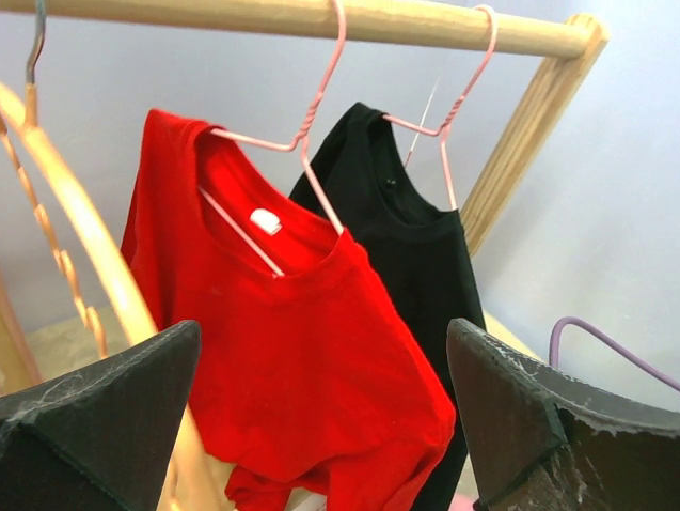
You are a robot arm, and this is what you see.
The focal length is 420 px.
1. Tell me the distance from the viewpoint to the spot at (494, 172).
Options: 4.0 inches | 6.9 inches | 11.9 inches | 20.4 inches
20.4 inches
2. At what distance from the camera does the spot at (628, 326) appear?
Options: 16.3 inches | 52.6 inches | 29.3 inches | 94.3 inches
29.3 inches
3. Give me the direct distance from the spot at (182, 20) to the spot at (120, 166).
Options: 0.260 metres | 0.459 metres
0.459 metres
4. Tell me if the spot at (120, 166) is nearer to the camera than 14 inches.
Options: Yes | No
No
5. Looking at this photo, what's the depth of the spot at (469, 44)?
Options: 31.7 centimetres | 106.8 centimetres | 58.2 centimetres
31.7 centimetres
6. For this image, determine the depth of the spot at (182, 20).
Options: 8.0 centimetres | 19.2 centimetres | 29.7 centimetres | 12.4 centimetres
19.2 centimetres
